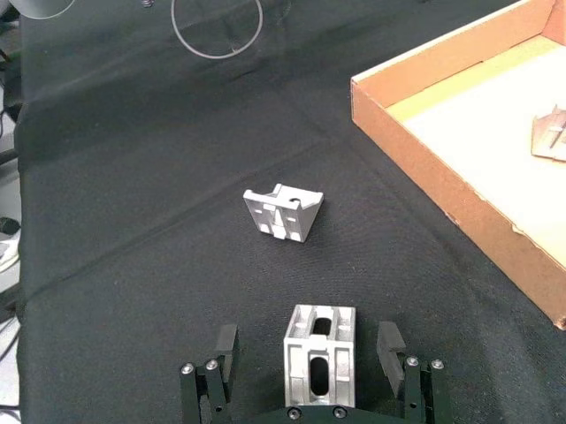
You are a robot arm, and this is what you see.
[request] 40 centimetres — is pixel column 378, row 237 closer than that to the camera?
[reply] Yes.
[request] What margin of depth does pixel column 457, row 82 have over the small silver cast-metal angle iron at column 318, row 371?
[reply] 12.2 centimetres.
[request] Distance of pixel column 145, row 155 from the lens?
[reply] 30.4 centimetres.
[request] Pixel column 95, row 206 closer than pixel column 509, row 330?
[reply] No.
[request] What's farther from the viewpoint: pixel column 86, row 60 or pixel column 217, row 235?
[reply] Pixel column 86, row 60.
